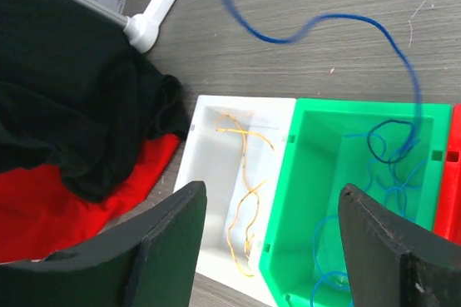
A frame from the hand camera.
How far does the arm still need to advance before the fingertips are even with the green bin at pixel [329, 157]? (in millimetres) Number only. 127
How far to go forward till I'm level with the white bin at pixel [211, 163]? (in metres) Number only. 0.151
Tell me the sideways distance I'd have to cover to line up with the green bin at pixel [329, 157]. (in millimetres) right: 52
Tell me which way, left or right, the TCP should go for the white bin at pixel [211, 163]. left
